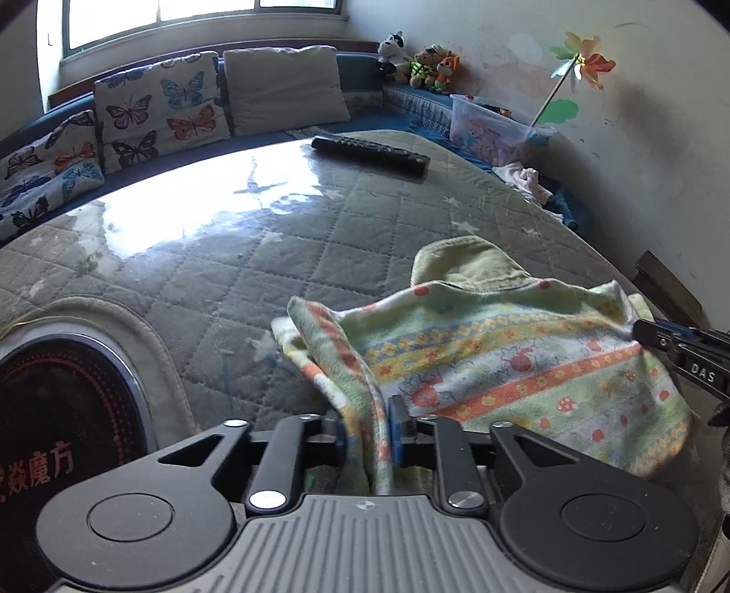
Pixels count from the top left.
estimated depth of pixel (207,294): 23 cm.
pixel (614,421) compared to pixel (197,533), nearer: Pixel (197,533).
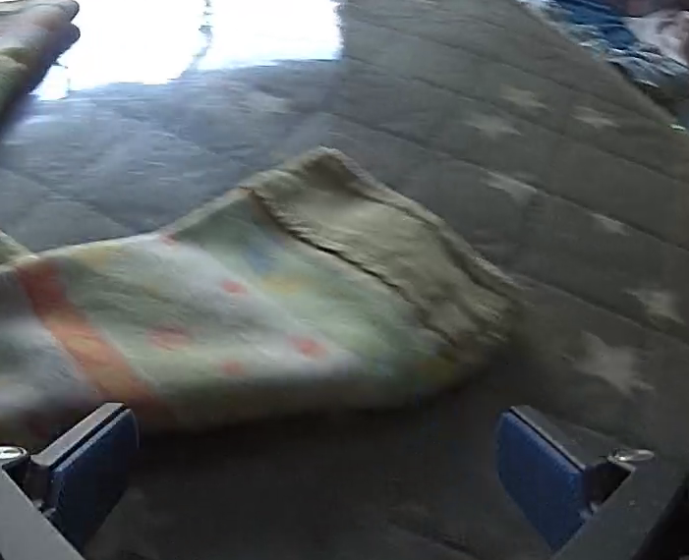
estimated depth of pixel (188,546): 16 cm.
pixel (220,278) compared to pixel (638,105), nearer: Pixel (220,278).
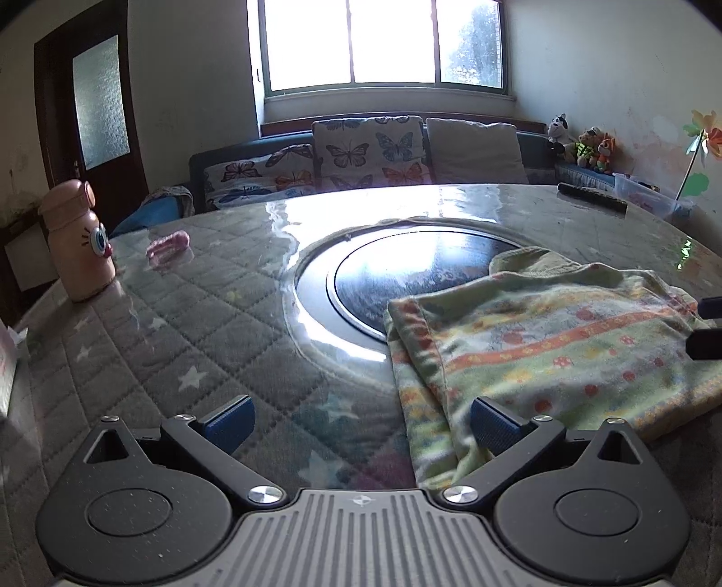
estimated depth of pixel (211,135): 163 cm.
pixel (507,246) compared to pixel (444,109), nearer: Pixel (507,246).
